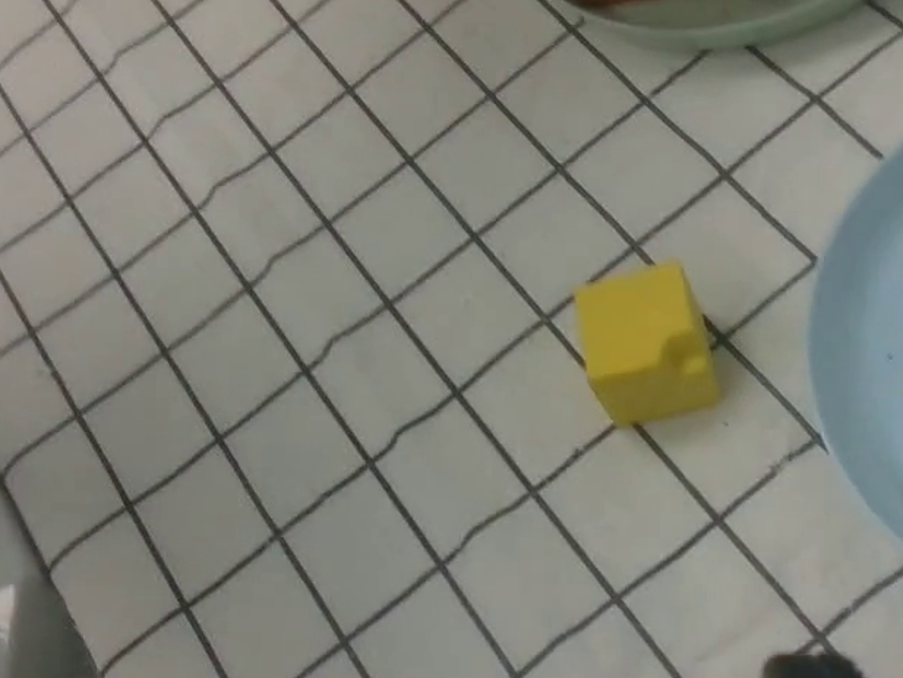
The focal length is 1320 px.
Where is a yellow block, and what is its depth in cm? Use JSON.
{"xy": [635, 311], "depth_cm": 40.9}
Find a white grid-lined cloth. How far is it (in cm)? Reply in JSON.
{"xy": [252, 157], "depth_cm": 53.4}
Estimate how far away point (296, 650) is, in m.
0.436
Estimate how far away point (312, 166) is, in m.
0.522
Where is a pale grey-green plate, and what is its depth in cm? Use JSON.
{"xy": [713, 18], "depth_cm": 48.6}
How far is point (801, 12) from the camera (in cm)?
46.0
